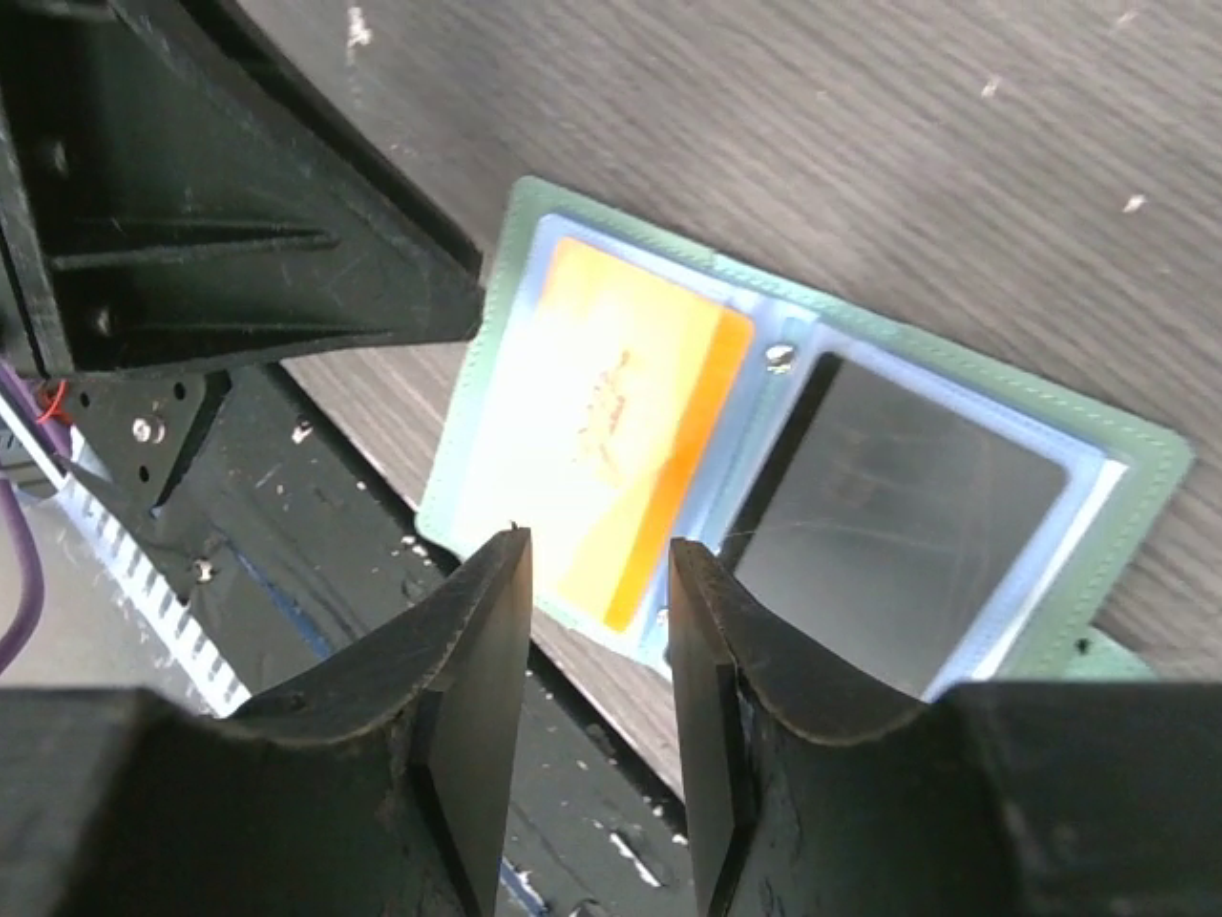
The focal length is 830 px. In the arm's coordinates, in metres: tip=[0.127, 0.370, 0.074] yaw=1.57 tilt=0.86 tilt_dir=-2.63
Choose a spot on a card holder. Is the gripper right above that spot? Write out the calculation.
Card holder: at (652, 352)
Going straight down, the gripper lands at: (704, 504)
Offset right in the image ≈ -0.014 m
Offset up in the image ≈ 0.035 m
Image right, in the arm's axes = (cos(yaw), sin(yaw)) = (cos(1.57), sin(1.57)) = (0.001, 1.000)
Image up, in the arm's axes = (-sin(yaw), cos(yaw)) = (-1.000, 0.001)
Move = offset right · image right + offset up · image up = -0.014 · (0.001, 1.000) + 0.035 · (-1.000, 0.001) = (-0.035, -0.014) m
New position = tip + move = (0.127, 0.370) + (-0.035, -0.014) = (0.092, 0.356) m
Distance to move = √((-0.035)² + (-0.014)²) = 0.038 m
Lined up (within 0.02 m)? 0.038 ≥ 0.02, so no
